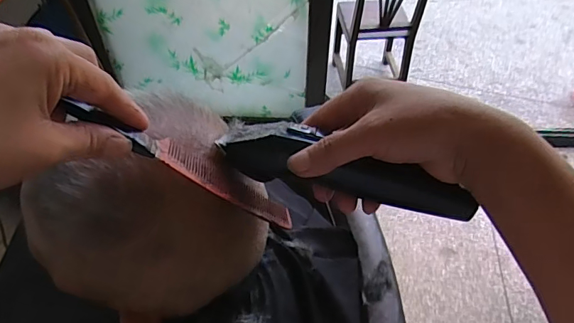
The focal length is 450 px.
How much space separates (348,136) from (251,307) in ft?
0.682

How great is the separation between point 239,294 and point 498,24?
8.264 ft

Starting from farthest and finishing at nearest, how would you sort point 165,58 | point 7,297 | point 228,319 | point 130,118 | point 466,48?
point 466,48 → point 165,58 → point 7,297 → point 228,319 → point 130,118

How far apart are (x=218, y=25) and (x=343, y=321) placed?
1242 millimetres

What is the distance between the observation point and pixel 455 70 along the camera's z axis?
214.2cm

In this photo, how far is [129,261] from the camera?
0.279 meters

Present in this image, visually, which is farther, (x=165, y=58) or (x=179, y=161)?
(x=165, y=58)

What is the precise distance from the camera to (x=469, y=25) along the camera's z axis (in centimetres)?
242.3

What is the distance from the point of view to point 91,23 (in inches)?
58.61

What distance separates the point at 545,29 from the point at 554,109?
25.88 inches

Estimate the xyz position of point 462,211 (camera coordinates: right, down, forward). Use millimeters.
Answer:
(114, 32, 290)

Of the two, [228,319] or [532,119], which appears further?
[532,119]

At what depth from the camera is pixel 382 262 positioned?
567 mm

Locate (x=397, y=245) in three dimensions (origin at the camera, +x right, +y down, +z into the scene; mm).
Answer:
(384, 290, 1557)

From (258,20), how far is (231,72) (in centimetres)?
24.9

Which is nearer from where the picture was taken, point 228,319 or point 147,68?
point 228,319

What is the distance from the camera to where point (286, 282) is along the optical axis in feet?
1.419

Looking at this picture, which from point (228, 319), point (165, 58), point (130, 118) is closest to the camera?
point (130, 118)

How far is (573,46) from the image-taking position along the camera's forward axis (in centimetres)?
228.8

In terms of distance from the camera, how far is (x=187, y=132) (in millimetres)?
300

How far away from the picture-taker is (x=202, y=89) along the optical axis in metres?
1.717

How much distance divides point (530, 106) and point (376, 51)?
2.412 ft

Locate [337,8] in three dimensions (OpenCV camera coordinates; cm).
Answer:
(21.1, -63.2, 185.6)
